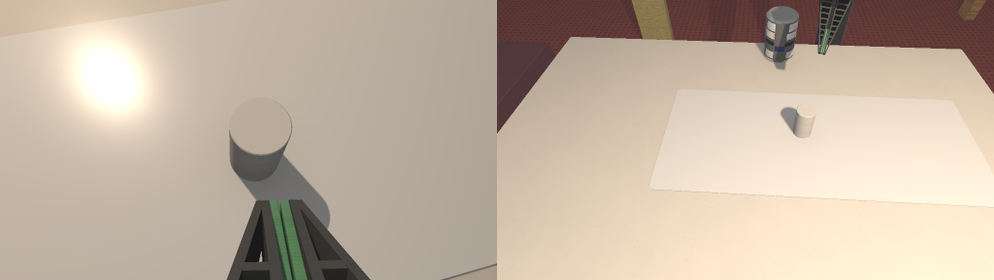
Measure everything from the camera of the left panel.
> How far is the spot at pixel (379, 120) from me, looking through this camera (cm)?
Roughly 26.6 cm
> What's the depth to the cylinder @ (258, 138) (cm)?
Roughly 19.1 cm
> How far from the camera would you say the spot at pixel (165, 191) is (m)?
Roughly 0.238 m
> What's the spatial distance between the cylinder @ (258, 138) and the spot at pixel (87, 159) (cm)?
Roughly 13.3 cm
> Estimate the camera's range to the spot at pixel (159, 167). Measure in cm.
Roughly 24.4 cm
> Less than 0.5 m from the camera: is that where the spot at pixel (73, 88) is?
Yes
